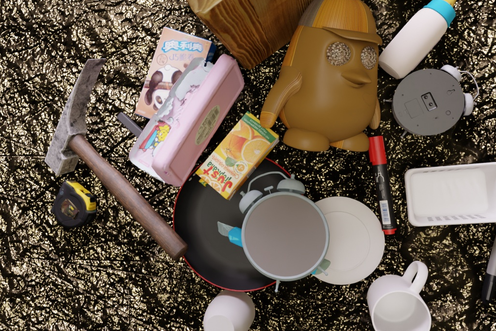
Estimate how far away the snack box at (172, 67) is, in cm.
73.2
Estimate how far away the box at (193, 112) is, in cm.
65.9
